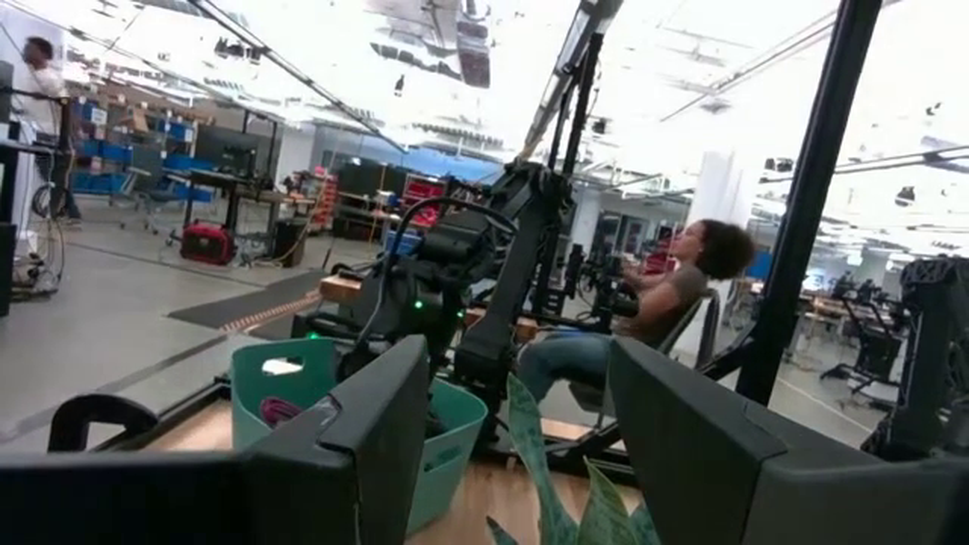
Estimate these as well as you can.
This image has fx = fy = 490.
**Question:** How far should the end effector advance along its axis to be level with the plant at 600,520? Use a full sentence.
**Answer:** In the gripper's forward direction, the gap from the tips to the plant at 600,520 measures 2.4 in.

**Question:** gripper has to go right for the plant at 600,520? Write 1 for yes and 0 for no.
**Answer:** 1

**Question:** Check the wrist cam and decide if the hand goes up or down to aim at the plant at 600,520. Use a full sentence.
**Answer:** For pointing at the plant at 600,520, the required shift in the wrist image is down.

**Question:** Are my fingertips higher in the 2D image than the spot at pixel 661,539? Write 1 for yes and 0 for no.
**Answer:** 1.

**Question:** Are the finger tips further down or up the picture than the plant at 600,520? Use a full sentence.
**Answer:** The finger tips are further up in the picture.

